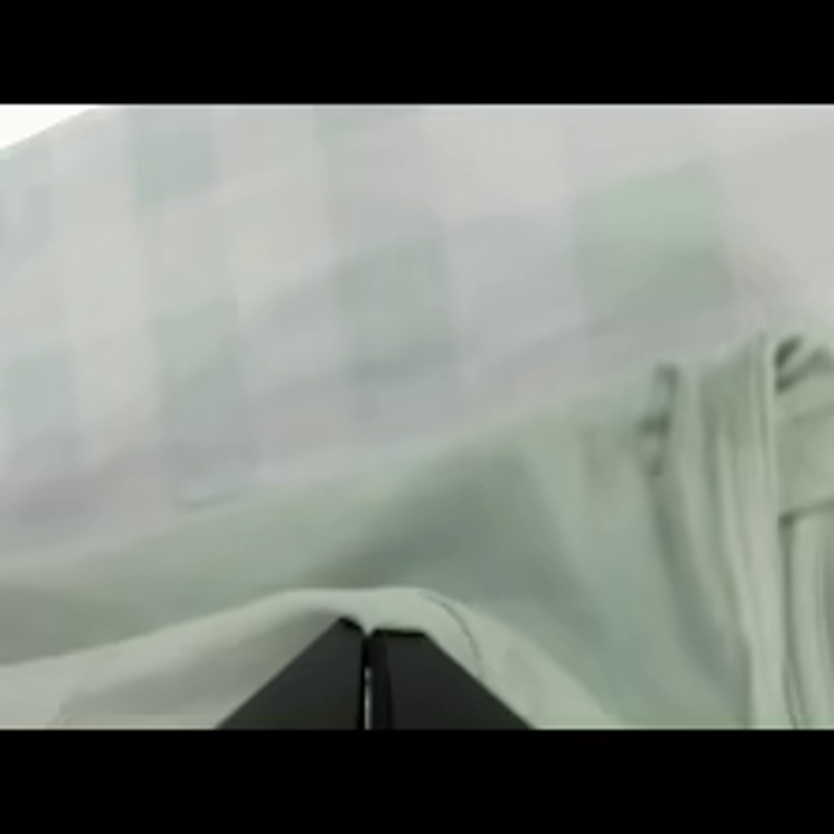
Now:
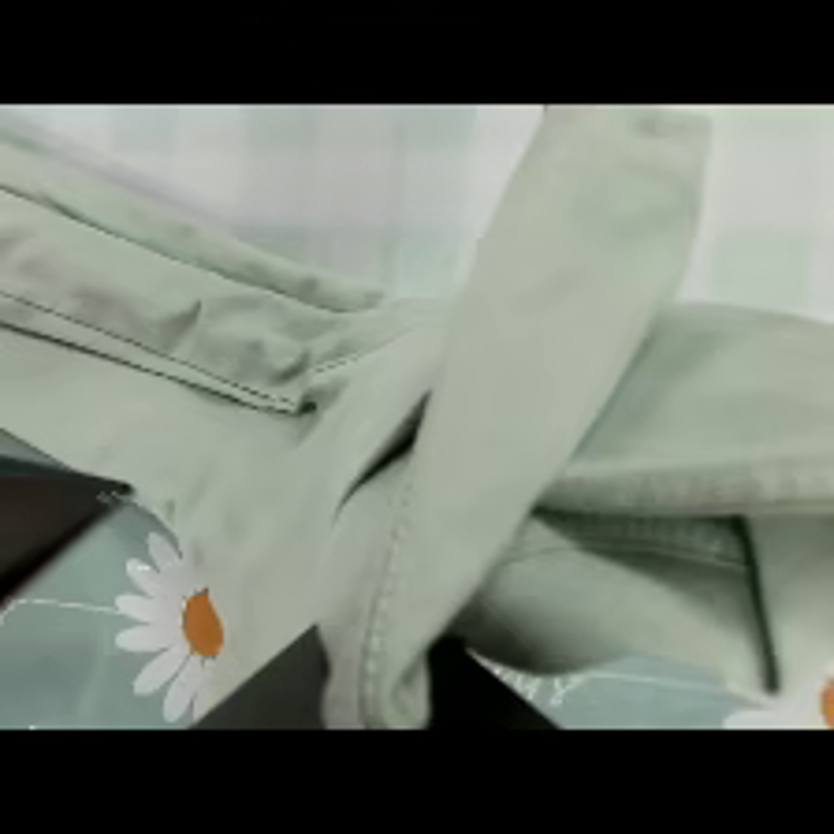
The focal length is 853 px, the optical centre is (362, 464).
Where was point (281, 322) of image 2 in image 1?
out of view
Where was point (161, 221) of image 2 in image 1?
out of view
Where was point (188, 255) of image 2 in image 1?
out of view
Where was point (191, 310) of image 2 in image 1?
out of view
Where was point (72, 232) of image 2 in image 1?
out of view
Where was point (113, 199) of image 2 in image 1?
out of view
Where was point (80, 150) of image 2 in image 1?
out of view
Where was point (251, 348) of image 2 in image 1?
out of view
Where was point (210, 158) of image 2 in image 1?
out of view
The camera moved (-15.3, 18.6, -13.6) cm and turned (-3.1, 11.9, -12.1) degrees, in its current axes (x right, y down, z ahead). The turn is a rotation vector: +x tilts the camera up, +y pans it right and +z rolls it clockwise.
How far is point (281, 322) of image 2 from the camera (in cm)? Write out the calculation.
Same point in image 1: out of view, so can't triangulate
Depth ≈ 42.0 cm
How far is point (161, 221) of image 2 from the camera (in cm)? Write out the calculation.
Same point in image 1: out of view, so can't triangulate
Depth ≈ 44.7 cm
